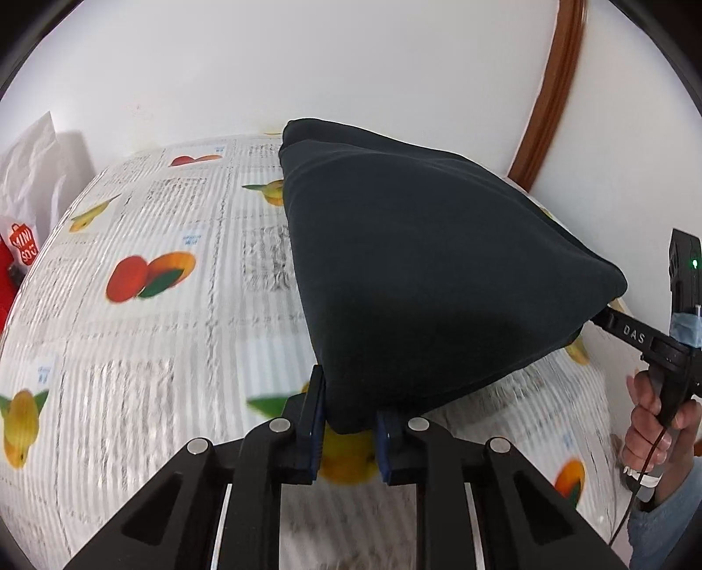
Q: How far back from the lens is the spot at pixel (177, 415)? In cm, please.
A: Its depth is about 11.1 cm.
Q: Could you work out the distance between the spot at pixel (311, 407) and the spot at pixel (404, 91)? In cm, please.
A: ~54.4 cm
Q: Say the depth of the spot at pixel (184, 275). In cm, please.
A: I'd estimate 17.3 cm.
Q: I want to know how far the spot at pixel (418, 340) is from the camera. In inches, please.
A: Around 4.2 in.
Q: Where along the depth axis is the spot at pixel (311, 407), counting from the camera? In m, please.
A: Close to 0.087 m.
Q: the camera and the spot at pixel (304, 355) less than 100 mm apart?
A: Nope.
